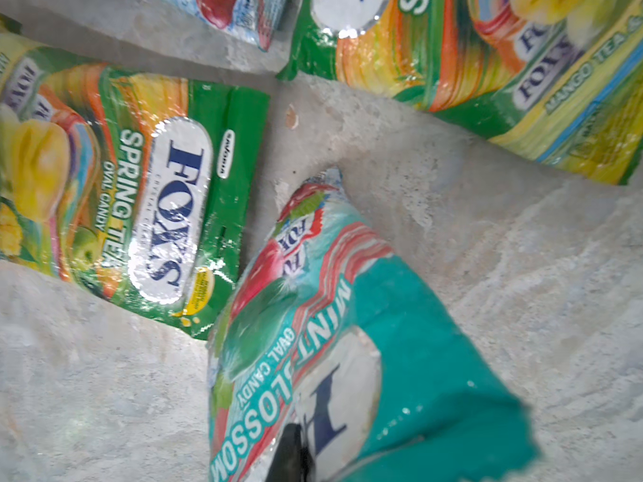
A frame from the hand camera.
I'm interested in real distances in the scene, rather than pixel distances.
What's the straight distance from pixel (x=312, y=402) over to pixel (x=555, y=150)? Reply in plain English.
About 0.146 metres.
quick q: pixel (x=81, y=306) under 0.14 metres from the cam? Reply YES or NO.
NO
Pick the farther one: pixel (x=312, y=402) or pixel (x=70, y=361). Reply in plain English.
My answer is pixel (x=70, y=361).
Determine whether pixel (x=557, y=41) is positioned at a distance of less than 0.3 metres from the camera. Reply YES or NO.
YES
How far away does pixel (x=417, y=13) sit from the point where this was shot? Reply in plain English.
The depth is 0.133 metres.
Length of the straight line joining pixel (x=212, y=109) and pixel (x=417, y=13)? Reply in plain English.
It comes to 0.104 metres.
